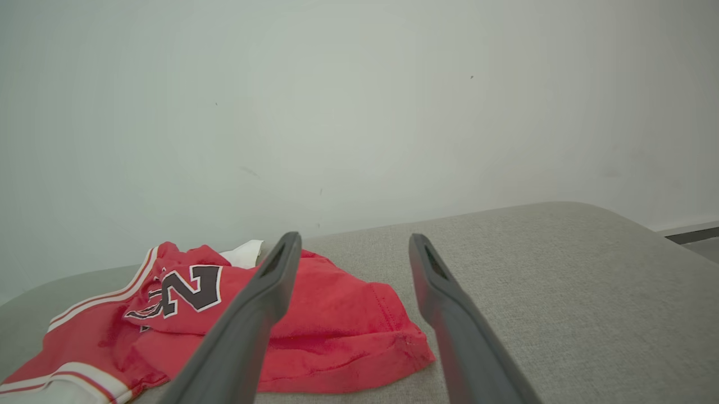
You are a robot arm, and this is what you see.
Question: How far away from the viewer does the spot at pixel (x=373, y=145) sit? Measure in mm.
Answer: 627

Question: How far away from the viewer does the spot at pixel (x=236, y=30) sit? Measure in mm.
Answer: 541

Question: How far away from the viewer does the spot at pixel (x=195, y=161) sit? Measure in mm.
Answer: 650

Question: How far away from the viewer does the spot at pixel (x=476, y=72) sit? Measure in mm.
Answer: 561

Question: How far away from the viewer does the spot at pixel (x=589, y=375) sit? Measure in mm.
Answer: 180

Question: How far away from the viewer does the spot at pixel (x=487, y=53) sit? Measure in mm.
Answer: 546

